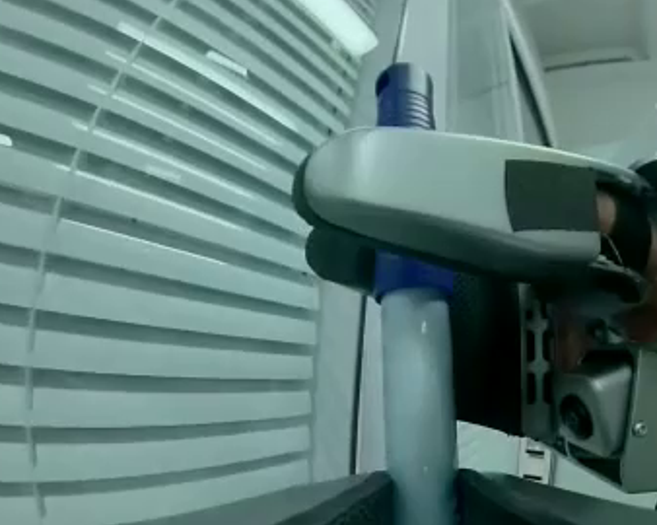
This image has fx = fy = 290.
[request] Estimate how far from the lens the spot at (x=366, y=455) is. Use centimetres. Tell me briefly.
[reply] 17.8 cm from the camera.
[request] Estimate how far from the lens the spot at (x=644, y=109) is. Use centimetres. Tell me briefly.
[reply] 135.4 cm from the camera.
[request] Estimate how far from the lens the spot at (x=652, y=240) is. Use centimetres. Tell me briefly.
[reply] 7.1 cm from the camera.
